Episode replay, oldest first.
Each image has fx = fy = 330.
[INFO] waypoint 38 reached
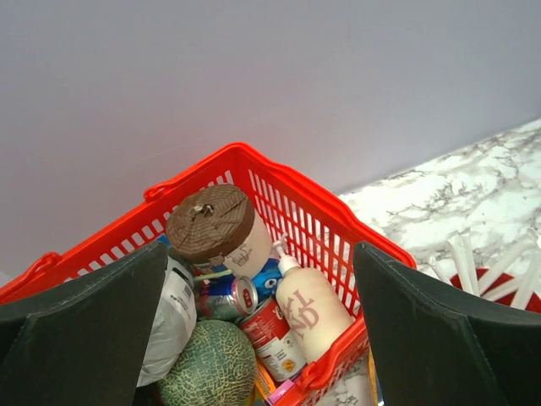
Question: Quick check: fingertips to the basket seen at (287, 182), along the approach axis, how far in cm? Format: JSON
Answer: {"estimate_cm": 21.6}

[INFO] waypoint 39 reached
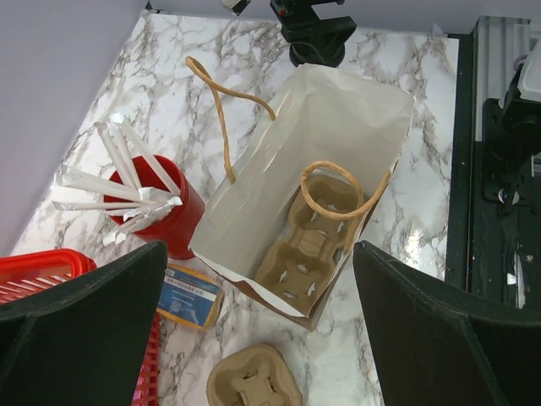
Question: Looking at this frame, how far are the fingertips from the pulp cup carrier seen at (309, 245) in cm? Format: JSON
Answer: {"estimate_cm": 33.9}

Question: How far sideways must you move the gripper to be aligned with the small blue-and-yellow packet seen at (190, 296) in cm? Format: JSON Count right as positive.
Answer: {"right_cm": -11.3}

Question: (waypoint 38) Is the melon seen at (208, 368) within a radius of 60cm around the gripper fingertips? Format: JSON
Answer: {"estimate": true}

